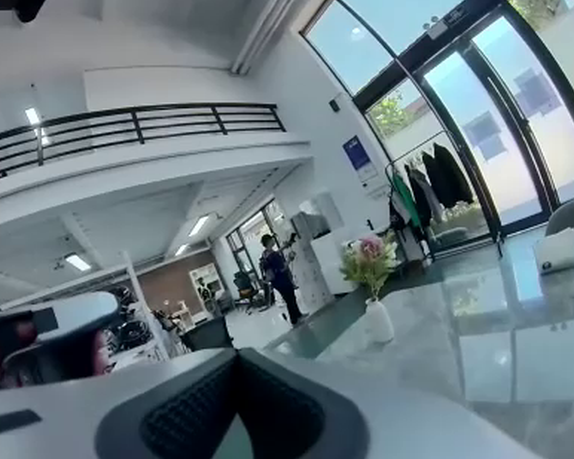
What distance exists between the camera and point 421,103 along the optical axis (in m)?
2.801

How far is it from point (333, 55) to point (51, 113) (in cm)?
509.1

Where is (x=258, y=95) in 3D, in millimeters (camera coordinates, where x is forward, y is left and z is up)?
(4181, 498, 2708)

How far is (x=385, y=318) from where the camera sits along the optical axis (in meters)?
0.598

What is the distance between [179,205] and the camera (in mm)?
3820

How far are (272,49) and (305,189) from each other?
9.317 feet

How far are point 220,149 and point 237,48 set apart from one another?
3.071 meters

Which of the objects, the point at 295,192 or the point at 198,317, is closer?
the point at 295,192

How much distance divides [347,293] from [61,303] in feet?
12.781

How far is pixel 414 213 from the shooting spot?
110.73 inches

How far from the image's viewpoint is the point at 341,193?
12.488 feet

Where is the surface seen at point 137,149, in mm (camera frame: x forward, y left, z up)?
(2120, 1650, 946)

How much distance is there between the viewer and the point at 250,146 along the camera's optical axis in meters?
3.176

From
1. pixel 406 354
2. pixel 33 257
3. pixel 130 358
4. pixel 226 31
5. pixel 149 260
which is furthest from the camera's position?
pixel 149 260

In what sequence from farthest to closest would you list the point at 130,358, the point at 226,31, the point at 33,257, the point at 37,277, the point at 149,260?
1. the point at 149,260
2. the point at 226,31
3. the point at 37,277
4. the point at 33,257
5. the point at 130,358

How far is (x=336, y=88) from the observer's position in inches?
129.62

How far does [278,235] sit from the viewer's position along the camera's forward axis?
465.1cm

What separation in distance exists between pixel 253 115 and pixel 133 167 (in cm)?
245.5

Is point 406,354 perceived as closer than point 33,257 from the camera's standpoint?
Yes

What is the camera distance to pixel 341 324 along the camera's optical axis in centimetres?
265.6

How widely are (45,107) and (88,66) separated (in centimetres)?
106.7

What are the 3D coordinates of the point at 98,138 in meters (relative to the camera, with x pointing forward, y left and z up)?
(2.133, 2.319, 1.211)

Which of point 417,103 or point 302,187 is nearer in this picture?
point 417,103
